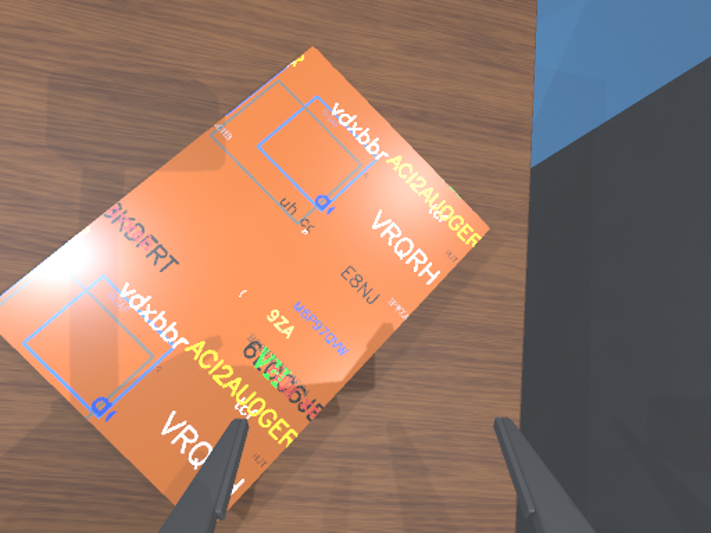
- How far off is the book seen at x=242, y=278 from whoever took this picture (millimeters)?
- The depth is 188 mm.
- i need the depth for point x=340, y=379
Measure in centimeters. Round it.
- 19 cm, roughly.
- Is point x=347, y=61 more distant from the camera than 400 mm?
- No
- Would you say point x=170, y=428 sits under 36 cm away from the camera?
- Yes
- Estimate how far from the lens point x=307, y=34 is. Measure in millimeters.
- It's roughly 236 mm from the lens.
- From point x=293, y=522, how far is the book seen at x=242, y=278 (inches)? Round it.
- Somewhere around 5 in.
